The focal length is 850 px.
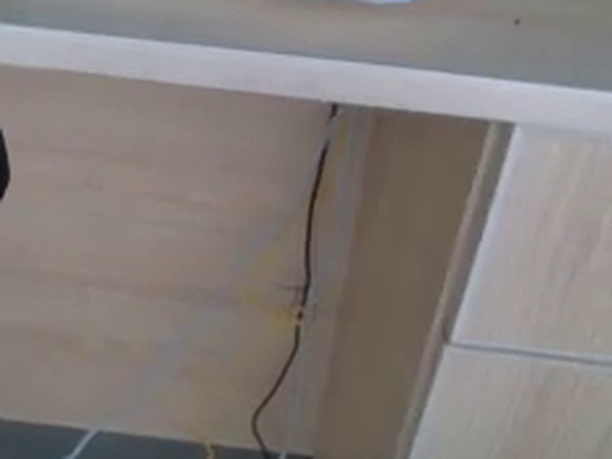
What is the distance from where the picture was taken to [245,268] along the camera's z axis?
103.2 centimetres

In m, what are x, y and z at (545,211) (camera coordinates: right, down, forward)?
(0.103, -0.007, 0.371)

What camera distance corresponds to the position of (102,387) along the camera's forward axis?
1.211 metres

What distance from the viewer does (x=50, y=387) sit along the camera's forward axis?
122.4 cm

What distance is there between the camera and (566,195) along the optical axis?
36.5 cm

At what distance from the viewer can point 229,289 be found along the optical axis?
1058 mm

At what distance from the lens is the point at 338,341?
0.914 m

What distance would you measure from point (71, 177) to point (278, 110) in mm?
264

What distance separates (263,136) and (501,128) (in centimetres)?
57.3

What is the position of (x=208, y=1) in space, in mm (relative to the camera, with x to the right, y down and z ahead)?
(-42, -95, 351)

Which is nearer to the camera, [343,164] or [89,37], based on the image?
[89,37]

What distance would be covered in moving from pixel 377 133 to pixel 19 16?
16.79 inches

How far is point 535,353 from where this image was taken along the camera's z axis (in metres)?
0.435

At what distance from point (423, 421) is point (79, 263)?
682 mm

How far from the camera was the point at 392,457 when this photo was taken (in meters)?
0.508

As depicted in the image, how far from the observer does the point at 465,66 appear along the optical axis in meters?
0.333

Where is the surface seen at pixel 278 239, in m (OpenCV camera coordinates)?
(-0.036, 0.015, 0.999)

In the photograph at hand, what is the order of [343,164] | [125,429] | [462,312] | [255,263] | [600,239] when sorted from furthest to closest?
[125,429]
[255,263]
[343,164]
[462,312]
[600,239]

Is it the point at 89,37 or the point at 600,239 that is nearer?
the point at 89,37

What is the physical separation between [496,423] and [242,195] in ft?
1.784

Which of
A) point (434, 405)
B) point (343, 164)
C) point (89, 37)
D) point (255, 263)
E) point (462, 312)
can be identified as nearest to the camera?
point (89, 37)

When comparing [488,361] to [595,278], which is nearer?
[595,278]

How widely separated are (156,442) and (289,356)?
26.2 centimetres
